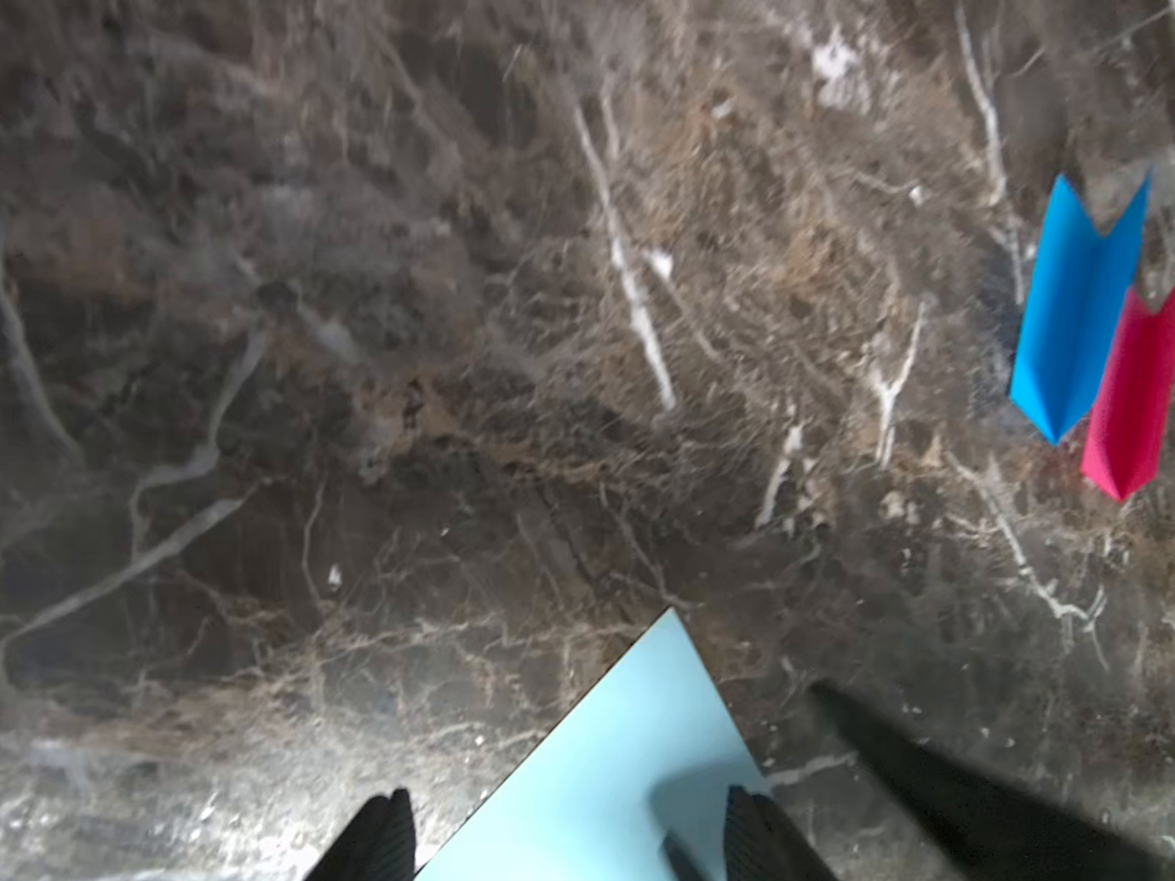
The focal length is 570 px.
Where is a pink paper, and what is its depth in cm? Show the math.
Pixel: (1136, 391)
Endpoints: (1114, 497), (1149, 309)
Span in pixels = sqrt((1149 - 1114)^2 + (497 - 309)^2) = 191 px
Physical span: about 11.5 cm
Depth = focal length * physical span / span in pixels = 570 * 11.5 / 191 = 34.3 cm
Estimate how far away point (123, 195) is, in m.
0.11
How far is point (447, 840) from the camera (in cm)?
14.9
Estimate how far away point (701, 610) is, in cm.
18.9
